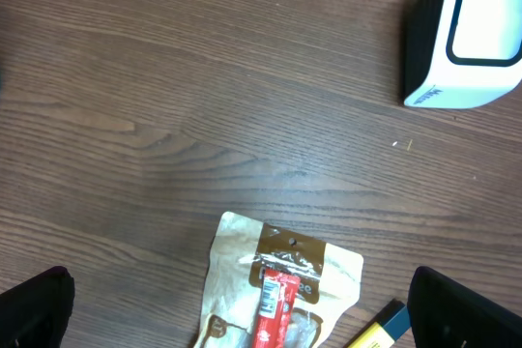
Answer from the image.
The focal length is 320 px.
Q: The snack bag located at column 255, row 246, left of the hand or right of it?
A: Right
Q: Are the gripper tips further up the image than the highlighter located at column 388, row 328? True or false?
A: True
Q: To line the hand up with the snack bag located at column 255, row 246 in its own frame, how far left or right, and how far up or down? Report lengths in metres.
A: 0.019 m to the right, 0.133 m down
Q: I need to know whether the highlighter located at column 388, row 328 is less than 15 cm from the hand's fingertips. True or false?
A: False
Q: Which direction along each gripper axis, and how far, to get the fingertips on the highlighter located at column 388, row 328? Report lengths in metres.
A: 0.153 m to the right, 0.205 m down, 0.144 m forward
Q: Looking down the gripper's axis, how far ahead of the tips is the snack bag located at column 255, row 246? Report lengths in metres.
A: 0.183 m
